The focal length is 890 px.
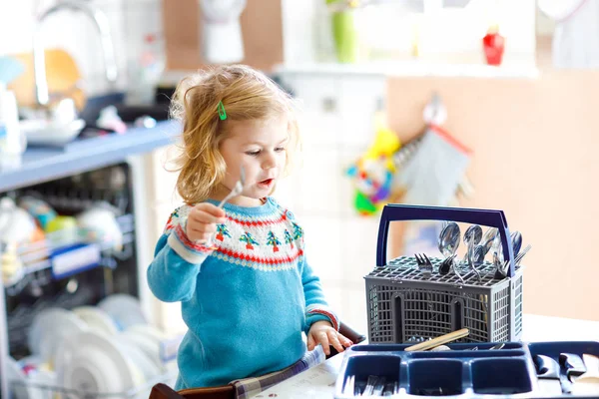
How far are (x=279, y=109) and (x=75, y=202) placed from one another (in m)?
1.74

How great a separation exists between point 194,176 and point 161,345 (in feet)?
4.05

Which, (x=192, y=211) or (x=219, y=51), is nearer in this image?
(x=192, y=211)

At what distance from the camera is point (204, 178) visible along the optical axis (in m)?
1.46

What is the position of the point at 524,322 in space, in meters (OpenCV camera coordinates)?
(0.39, 0.21, 1.53)

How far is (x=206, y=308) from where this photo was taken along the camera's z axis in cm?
144

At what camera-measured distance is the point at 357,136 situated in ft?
11.0

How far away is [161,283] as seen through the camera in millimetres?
1340

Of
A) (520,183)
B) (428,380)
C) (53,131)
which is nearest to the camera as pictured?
(428,380)

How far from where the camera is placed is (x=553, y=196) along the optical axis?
9.75 ft

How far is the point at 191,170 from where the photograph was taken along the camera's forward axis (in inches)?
58.5

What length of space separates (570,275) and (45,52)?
6.49 ft

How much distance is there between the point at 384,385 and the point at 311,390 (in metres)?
0.14

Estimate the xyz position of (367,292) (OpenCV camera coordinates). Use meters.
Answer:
(0.11, 0.14, 1.37)

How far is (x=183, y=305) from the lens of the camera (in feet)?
4.85

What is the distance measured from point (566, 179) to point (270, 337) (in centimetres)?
178

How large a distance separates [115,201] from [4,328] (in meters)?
0.77

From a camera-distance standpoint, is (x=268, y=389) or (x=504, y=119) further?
(x=504, y=119)

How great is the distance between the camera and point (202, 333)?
1445 millimetres

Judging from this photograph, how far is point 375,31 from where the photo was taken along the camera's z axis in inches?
136

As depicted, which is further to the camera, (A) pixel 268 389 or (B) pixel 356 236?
(B) pixel 356 236

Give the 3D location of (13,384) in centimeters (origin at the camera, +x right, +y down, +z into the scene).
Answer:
(-79, 51, 244)

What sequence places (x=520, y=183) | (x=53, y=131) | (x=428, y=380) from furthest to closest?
1. (x=520, y=183)
2. (x=53, y=131)
3. (x=428, y=380)
